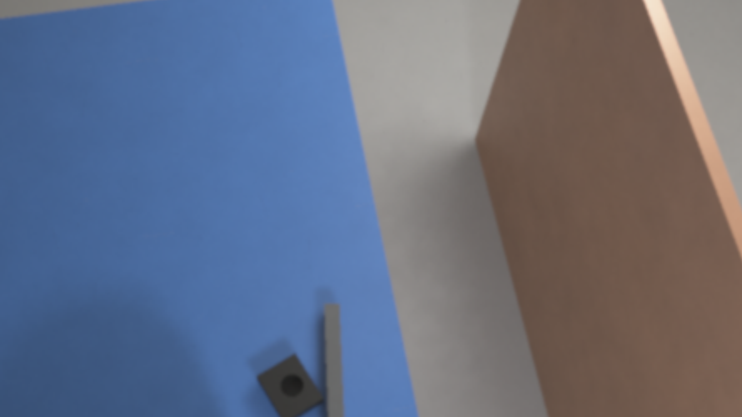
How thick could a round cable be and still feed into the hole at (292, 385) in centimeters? 2.9
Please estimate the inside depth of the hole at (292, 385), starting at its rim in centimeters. 2.0
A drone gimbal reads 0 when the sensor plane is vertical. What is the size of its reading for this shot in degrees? 65
